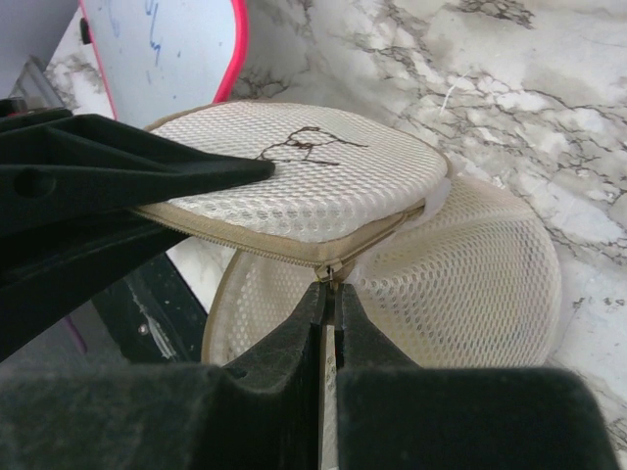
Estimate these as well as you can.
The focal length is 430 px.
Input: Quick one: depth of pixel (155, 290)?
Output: roughly 48.4 centimetres
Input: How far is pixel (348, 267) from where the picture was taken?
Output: roughly 15.2 centimetres
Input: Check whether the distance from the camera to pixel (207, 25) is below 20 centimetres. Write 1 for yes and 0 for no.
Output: 0
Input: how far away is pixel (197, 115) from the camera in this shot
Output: roughly 20.3 centimetres
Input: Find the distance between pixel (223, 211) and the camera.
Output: roughly 14.7 centimetres
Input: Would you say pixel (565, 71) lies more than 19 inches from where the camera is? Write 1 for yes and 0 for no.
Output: 0
